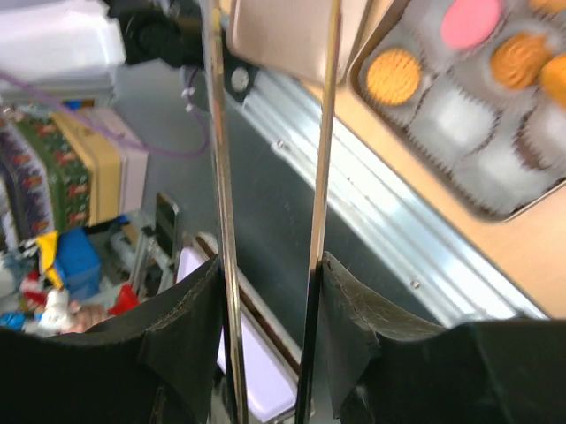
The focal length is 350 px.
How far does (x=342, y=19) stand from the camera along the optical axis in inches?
13.73

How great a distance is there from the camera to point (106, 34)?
375 mm

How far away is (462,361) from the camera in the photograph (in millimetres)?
31

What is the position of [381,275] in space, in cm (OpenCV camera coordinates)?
(11.6, 7.3, 41.8)

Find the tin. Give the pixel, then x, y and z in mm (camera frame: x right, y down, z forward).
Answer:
[416, 150], at (117, -57, 307)

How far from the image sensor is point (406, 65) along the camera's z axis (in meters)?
0.31

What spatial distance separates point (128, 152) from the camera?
70.2cm

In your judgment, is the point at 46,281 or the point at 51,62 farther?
the point at 46,281

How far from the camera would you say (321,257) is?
133mm

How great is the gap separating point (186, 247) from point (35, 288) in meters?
1.44

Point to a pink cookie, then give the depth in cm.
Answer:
(470,21), 26.6 cm

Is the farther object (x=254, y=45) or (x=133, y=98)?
(x=133, y=98)

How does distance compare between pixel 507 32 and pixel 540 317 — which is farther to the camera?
pixel 540 317

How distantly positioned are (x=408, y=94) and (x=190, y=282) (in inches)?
10.91

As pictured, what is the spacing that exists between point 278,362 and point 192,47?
445mm

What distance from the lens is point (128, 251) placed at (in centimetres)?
216.1

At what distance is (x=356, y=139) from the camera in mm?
388

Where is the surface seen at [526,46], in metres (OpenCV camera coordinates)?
(0.176, -0.123, 0.251)
